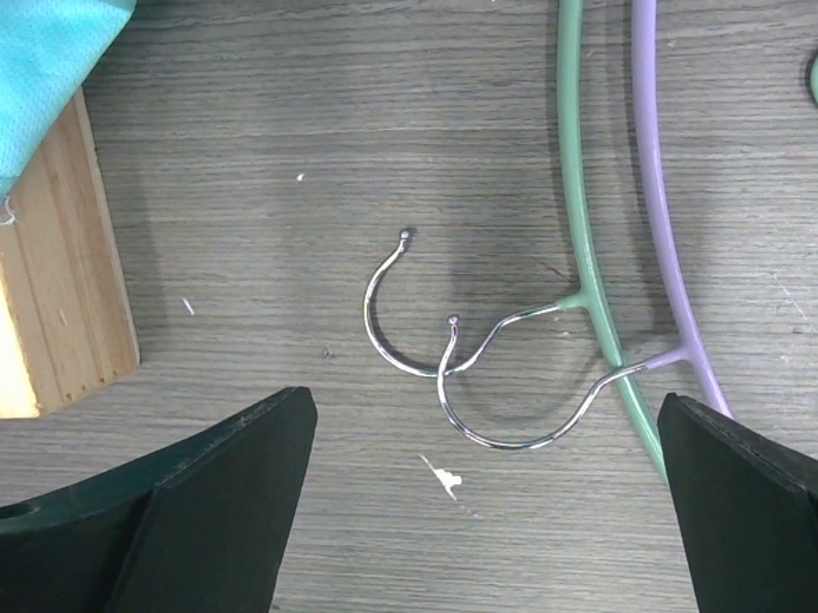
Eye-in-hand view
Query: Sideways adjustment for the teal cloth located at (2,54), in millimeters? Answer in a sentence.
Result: The side-to-side move that centers the gripper on the teal cloth located at (2,54) is 132 millimeters to the left.
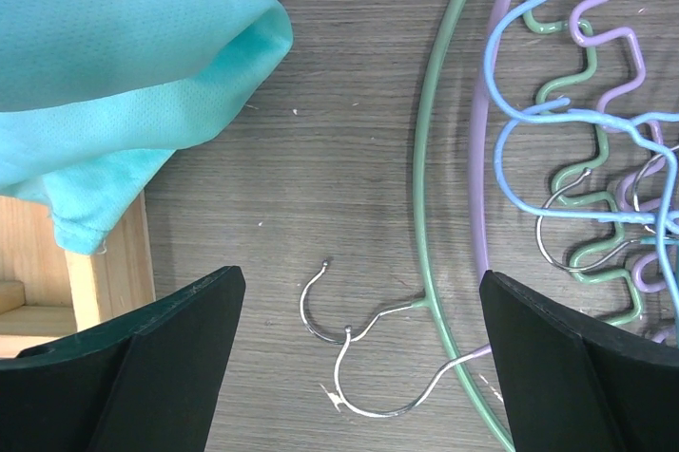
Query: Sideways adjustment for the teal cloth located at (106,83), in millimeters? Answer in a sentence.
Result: The side-to-side move that centers the gripper on the teal cloth located at (106,83) is 63 millimeters to the left.
